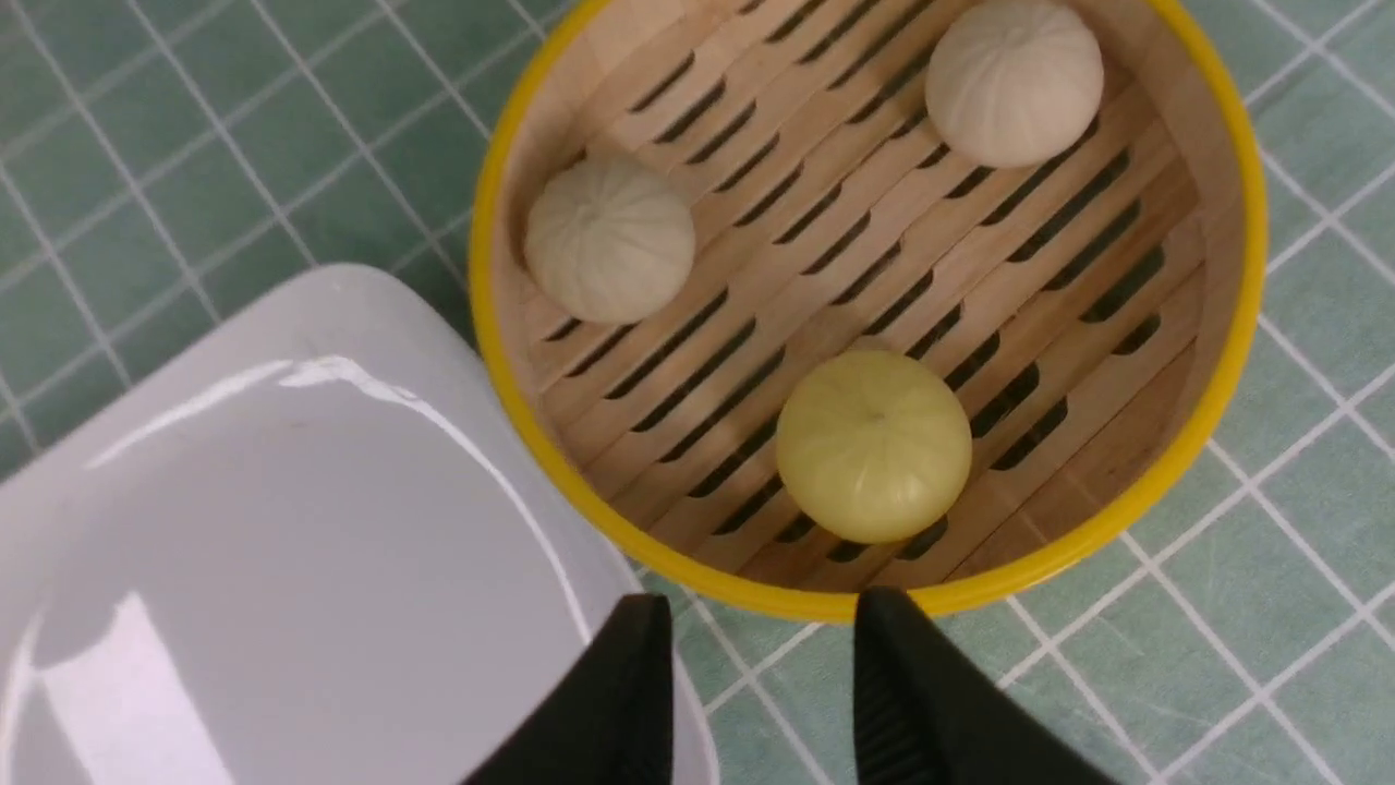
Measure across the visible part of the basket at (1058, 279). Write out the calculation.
Physical size ≈ 21.7 cm
Opposite edges: (474, 310), (1258, 310)
Size in the image = 1258 - 474 = 784 px
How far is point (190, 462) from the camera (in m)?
0.355
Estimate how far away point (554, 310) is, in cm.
32.6
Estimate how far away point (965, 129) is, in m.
0.305
